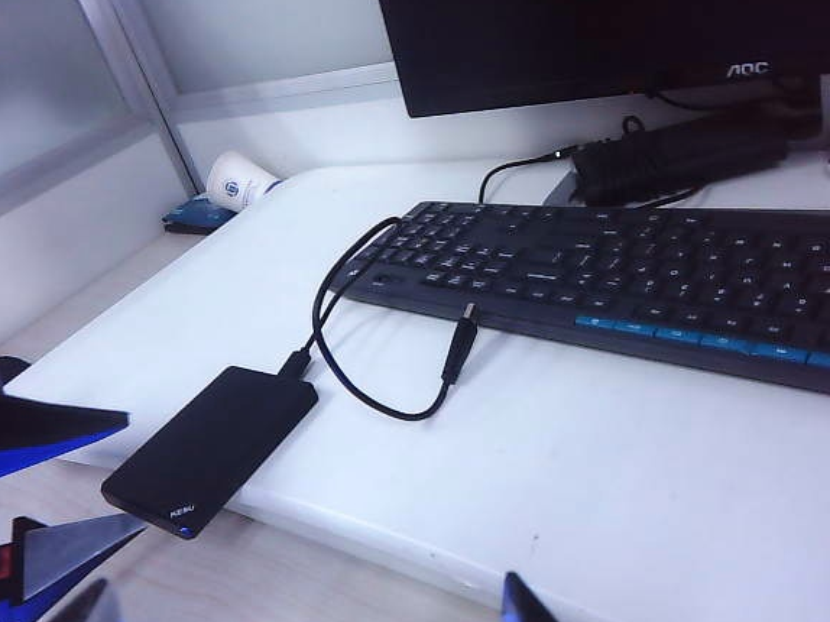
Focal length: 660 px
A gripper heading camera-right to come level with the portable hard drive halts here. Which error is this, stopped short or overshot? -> overshot
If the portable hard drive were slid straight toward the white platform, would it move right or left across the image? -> right
